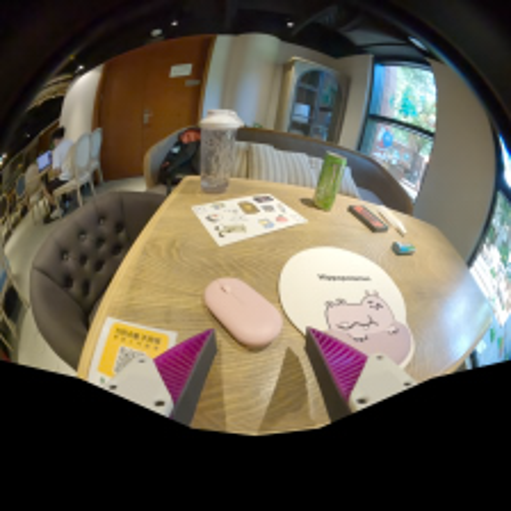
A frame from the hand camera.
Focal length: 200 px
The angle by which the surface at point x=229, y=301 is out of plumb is 84°.
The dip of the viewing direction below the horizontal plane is 40°.
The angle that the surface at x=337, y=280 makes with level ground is 1°.
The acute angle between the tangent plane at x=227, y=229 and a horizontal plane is 1°.
